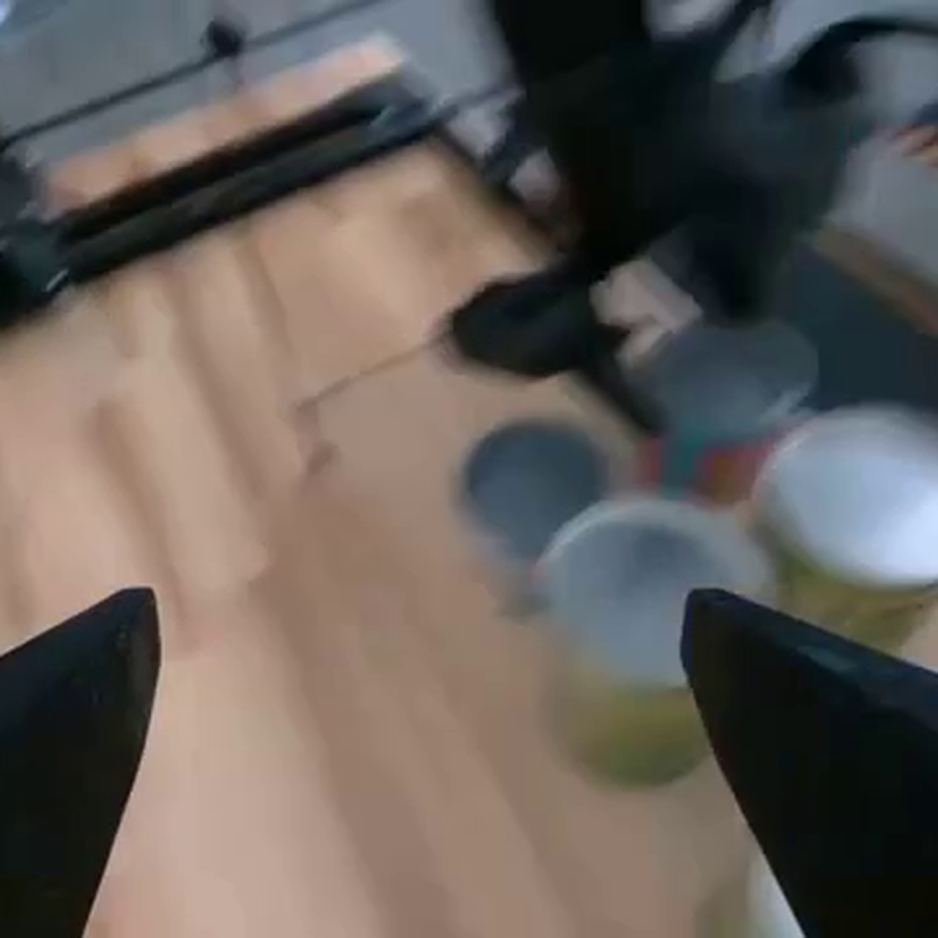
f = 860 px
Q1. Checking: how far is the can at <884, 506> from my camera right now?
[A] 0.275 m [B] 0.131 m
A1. [A]

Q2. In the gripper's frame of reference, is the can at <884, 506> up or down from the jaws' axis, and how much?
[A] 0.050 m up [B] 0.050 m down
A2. [B]

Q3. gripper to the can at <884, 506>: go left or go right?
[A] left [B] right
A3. [B]

